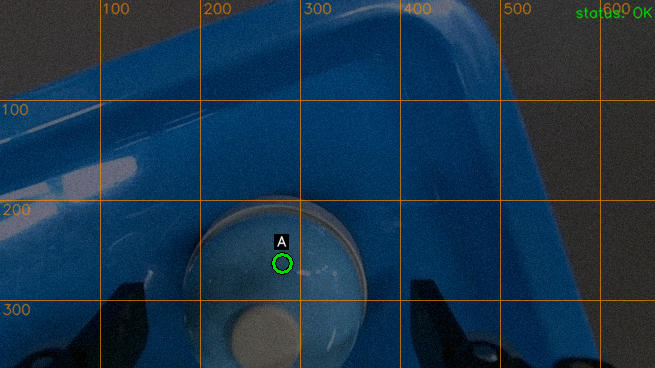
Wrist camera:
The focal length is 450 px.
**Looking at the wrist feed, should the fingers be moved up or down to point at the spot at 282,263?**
Up, in the camera frame.

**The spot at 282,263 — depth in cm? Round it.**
That's 14 centimetres.

